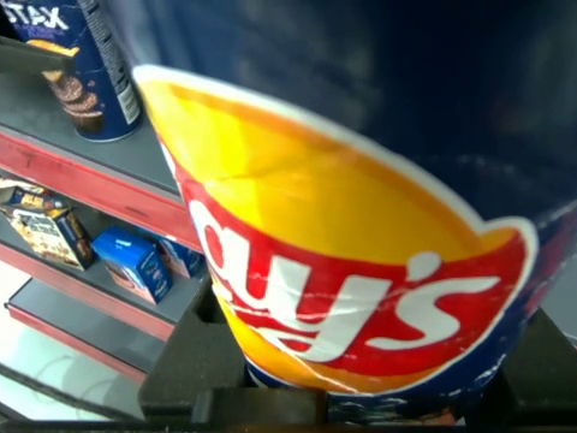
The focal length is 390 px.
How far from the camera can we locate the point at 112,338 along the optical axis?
1095mm

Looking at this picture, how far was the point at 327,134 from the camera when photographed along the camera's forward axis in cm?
3.9

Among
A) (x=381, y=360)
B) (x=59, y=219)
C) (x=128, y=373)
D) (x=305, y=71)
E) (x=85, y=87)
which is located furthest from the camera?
(x=128, y=373)

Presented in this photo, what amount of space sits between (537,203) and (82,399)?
4.265 feet

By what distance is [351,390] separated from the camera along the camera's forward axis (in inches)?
2.82

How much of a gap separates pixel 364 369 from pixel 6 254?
3.142 ft

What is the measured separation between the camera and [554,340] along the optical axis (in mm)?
79

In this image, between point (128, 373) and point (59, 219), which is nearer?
point (59, 219)

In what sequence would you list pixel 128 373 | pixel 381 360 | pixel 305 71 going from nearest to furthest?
pixel 305 71 < pixel 381 360 < pixel 128 373

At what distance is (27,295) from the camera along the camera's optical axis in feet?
3.912

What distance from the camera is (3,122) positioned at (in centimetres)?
42.5

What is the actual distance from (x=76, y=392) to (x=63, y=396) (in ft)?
0.107

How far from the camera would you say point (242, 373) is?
7.9cm

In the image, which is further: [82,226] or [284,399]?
[82,226]

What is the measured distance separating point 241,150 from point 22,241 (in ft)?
3.074

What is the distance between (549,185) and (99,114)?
40.7cm

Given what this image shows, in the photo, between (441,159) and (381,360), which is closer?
(441,159)

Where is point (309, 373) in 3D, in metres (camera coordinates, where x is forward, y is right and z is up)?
(0.070, 0.004, -0.028)

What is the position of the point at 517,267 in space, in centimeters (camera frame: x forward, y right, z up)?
(5.0, 3.1, -0.7)

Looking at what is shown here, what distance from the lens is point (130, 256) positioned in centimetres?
65.5

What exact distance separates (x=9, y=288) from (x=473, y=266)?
1510 mm

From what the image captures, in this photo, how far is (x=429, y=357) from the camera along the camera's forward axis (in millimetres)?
63

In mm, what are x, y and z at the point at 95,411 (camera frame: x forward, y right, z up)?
(1076, -503, -514)
